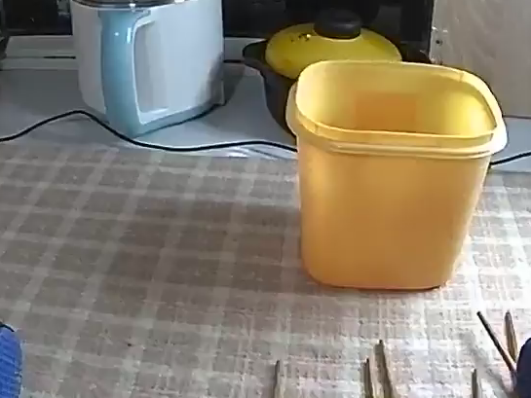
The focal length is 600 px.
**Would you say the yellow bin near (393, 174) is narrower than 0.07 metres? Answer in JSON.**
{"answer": false}

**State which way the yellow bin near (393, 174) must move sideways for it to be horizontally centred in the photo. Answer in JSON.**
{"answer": "left"}

